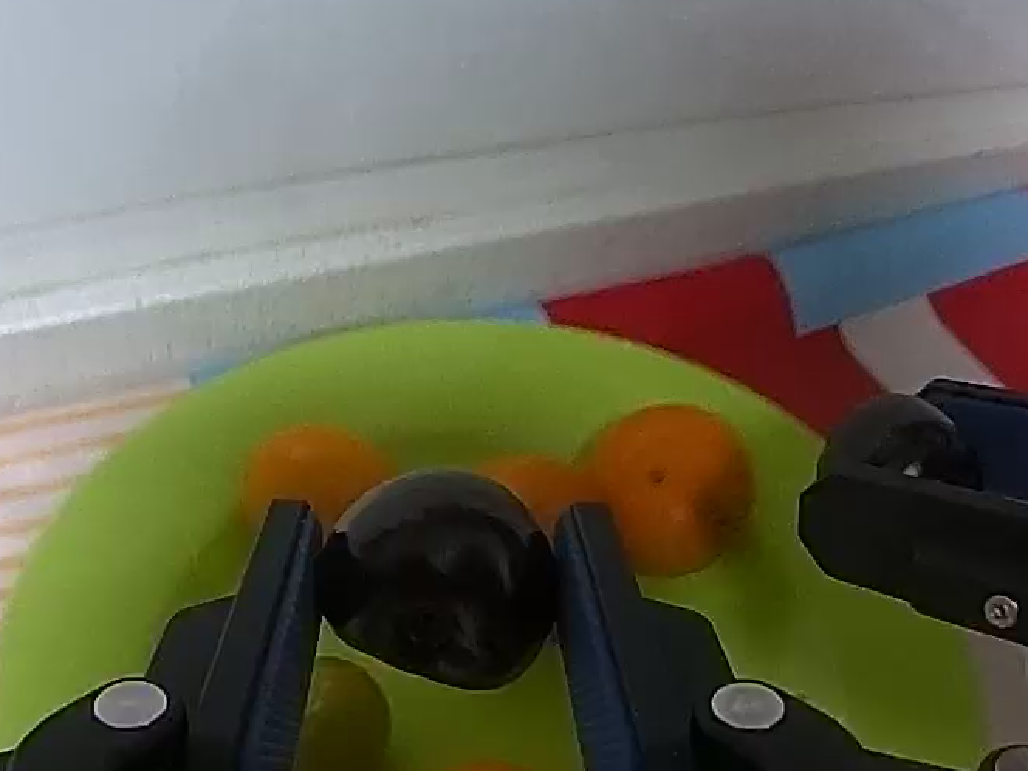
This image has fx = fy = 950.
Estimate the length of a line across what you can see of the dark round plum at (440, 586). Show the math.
Actual size: about 2.6 cm
Edges: (411, 674), (478, 473)
Size in pixels = sqrt((478 - 411)^2 + (674 - 473)^2) = 212 px
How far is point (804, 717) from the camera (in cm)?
7.3
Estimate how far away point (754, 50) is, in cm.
27.8
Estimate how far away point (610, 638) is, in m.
0.087
